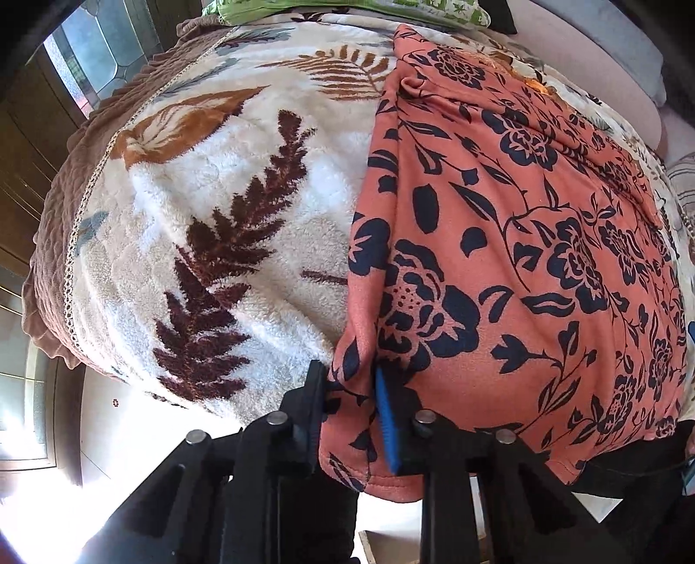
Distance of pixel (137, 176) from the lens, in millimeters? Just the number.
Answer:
135
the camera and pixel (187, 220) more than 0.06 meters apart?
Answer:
Yes.
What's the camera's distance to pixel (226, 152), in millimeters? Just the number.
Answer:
154
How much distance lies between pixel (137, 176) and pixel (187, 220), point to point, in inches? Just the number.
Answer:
3.0
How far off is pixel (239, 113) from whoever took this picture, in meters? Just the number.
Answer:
0.169
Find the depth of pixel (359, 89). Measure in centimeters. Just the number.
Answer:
19.4
